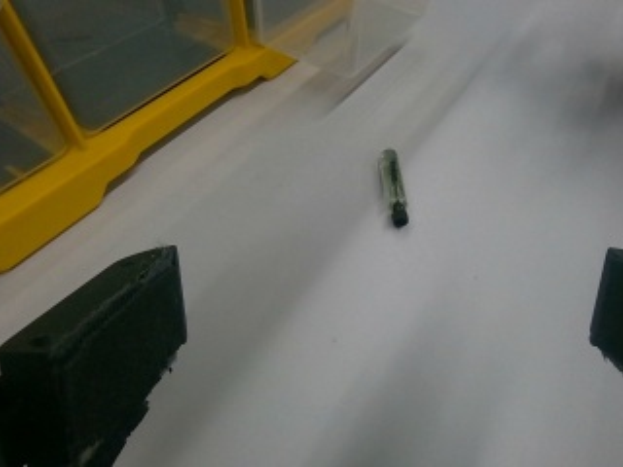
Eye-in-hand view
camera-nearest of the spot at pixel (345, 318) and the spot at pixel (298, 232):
the spot at pixel (345, 318)
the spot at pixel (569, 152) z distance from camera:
25 centimetres
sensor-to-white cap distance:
not visible
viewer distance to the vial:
22 centimetres
